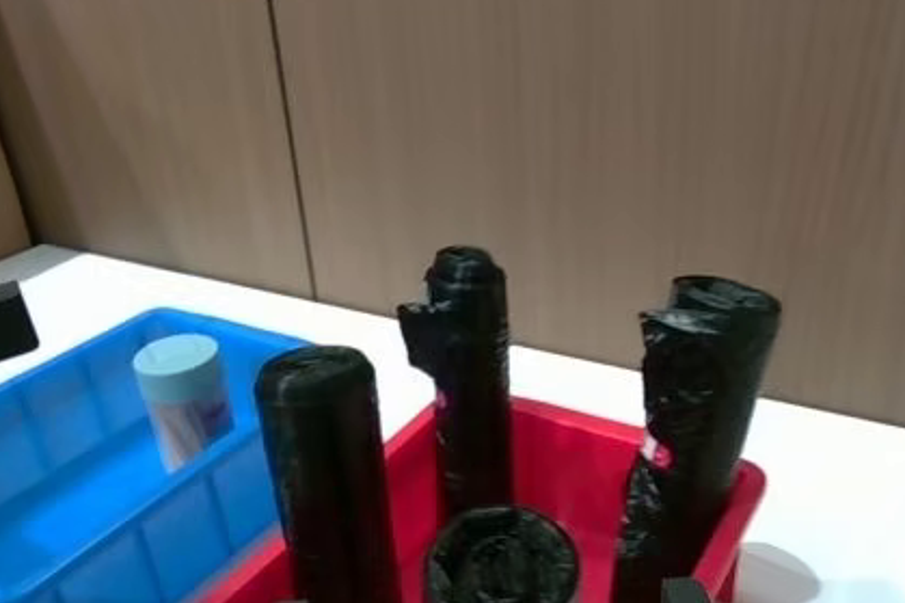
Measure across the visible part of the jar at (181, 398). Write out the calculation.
Actual span ≈ 4.7 cm
Opposite edges: (149, 410), (226, 383)
Span in the image = √((226 - 149)² + (410 - 383)²) = 82 px
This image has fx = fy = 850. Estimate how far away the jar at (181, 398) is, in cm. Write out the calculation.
Depth = focal length × actual span / span in the image = 850 × 4.7 / 82 = 48.7 cm
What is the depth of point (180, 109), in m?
0.74
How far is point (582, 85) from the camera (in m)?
0.56
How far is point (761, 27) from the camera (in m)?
0.49
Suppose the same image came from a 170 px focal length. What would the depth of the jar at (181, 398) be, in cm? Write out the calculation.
Depth = focal length × actual span / span in the image = 170 × 4.7 / 82 = 9.7 cm
